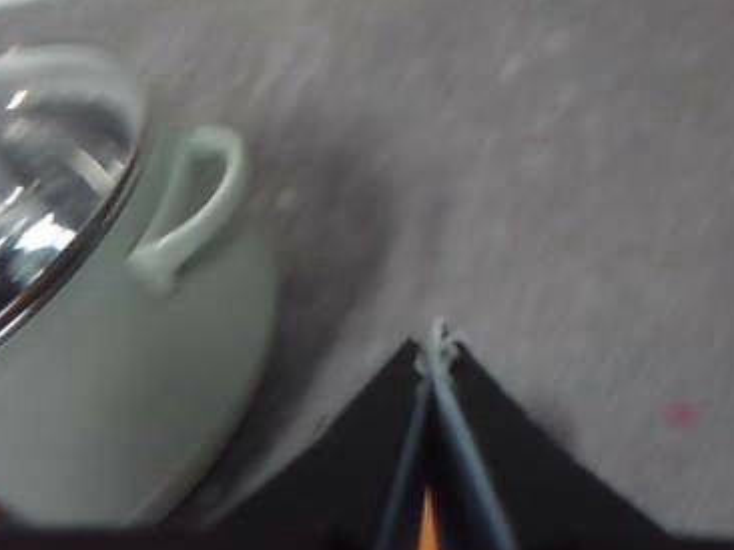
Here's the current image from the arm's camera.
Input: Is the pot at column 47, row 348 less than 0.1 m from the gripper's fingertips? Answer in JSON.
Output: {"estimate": false}
